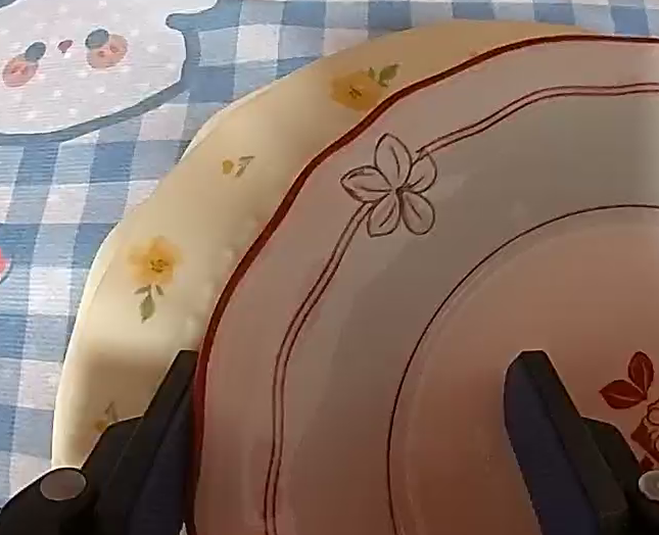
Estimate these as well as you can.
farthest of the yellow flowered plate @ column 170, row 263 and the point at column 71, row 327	The point at column 71, row 327.
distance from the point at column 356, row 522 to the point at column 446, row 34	0.115 m.
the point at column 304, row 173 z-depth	0.122 m.
